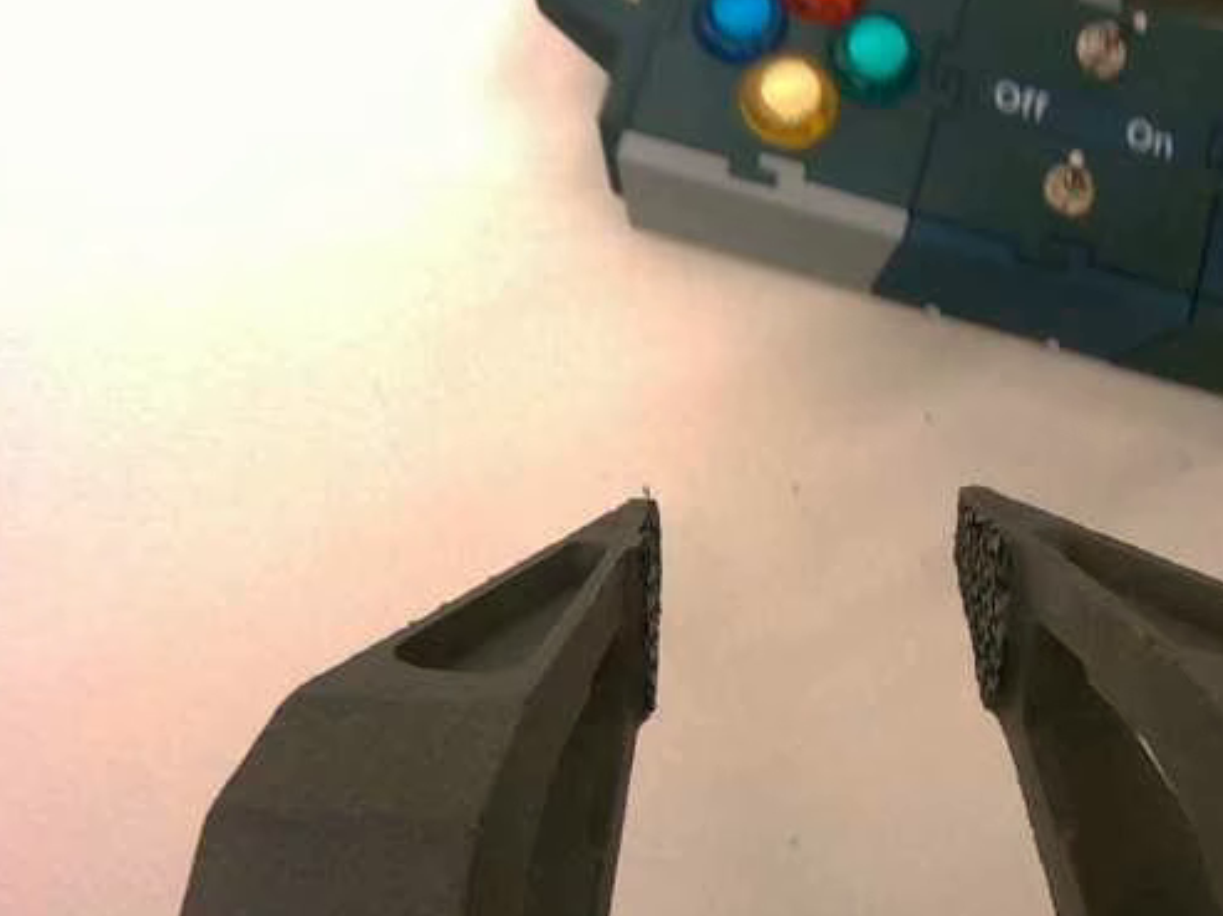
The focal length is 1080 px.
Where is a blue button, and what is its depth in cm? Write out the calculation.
Pixel: (738, 13)
Opposite edges: (701, 34), (776, 2)
Size in pixels = sqrt((776 - 701)^2 + (34 - 2)^2) = 82 px
Physical size ≈ 2.8 cm
Depth = focal length * physical size / size in pixels = 1080 * 2.8 / 82 = 36.9 cm
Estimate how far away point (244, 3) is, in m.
0.456
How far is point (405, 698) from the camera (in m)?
0.084
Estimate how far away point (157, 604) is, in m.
0.409
